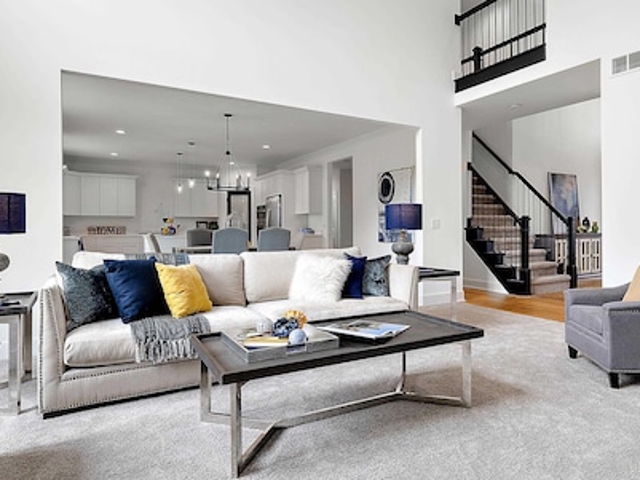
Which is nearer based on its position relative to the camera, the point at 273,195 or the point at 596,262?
the point at 596,262

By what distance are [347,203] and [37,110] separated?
6514mm

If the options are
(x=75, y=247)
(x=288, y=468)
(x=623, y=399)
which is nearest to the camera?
(x=288, y=468)

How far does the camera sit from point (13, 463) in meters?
2.23

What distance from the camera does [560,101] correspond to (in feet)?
19.7

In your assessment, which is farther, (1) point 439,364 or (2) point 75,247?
(2) point 75,247

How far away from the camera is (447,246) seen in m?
6.22

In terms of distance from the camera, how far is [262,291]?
392cm

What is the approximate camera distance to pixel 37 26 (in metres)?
4.06

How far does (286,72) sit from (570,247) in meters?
5.52

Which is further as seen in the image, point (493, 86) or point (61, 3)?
point (493, 86)

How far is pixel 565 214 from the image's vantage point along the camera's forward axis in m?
9.33

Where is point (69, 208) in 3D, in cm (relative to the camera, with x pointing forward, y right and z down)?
(1007, -511, -66)

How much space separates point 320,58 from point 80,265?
338cm

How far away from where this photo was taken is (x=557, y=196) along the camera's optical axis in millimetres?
9168

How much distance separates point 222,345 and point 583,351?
2599 mm

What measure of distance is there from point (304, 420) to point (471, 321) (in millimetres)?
3238

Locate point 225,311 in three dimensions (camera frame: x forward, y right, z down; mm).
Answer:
(3401, -659, 515)

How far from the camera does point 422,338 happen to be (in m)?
2.41

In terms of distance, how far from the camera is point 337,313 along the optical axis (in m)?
3.59

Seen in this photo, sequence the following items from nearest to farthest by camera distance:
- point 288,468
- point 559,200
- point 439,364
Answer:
point 288,468 < point 439,364 < point 559,200

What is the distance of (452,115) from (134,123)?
468 cm

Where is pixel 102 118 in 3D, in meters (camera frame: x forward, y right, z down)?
(6.88, -3.04, -1.73)
